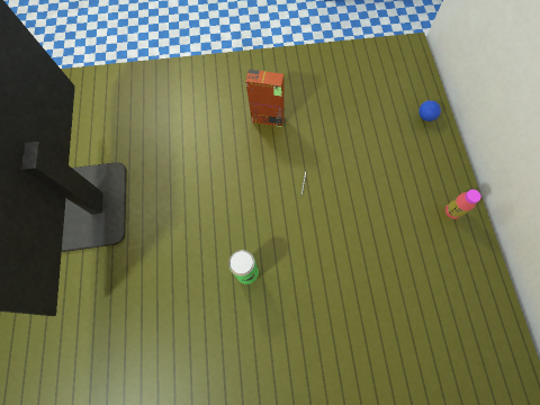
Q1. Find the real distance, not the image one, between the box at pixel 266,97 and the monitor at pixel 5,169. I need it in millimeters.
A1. 544 mm.

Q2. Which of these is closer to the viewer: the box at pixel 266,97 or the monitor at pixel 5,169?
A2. The monitor.

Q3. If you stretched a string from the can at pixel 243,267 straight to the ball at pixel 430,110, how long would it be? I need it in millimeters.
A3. 642 mm.

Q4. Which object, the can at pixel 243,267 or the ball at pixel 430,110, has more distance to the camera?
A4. The ball.

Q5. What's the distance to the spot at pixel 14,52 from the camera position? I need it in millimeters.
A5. 726 mm.

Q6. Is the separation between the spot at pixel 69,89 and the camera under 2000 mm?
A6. Yes.

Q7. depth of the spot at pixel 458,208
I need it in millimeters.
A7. 880 mm.

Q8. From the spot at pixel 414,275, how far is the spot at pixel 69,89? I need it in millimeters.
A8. 935 mm.

